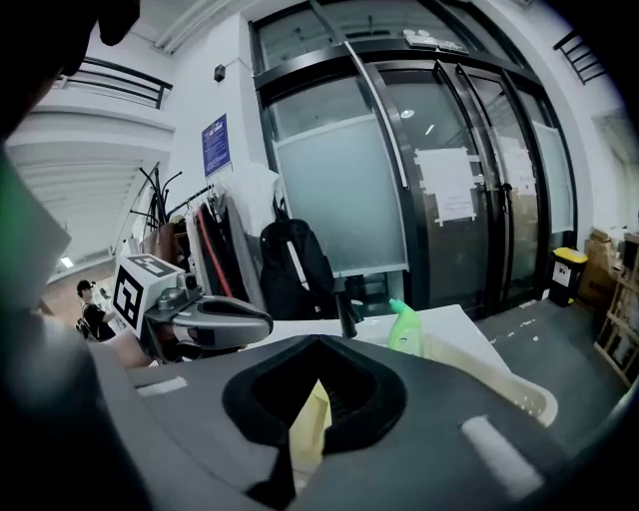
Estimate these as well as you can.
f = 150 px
Of the spot at [302, 158] and the spot at [395, 325], the camera is closer to the spot at [395, 325].
The spot at [350, 180] lies at a distance from the spot at [234, 154] of about 0.88 m.
The camera sees the spot at [255, 292] at a depth of 0.72 m.
distance from the spot at [409, 334] to the spot at [302, 158] is roughly 1.34 m
